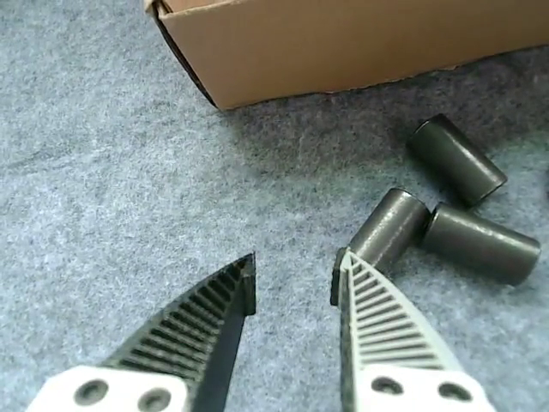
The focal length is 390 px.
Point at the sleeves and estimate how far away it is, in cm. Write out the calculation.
Pixel: (476, 244)
Endpoints: (471, 269), (490, 221)
Apparent size = √((490 − 471)² + (269 − 221)²) = 52 px
Real size ≈ 1.7 cm
Depth = focal length × real size ÷ apparent size = 390 × 1.7 ÷ 52 = 12.8 cm
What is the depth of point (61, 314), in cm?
15.2
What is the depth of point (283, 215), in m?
0.149
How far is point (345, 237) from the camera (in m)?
0.143
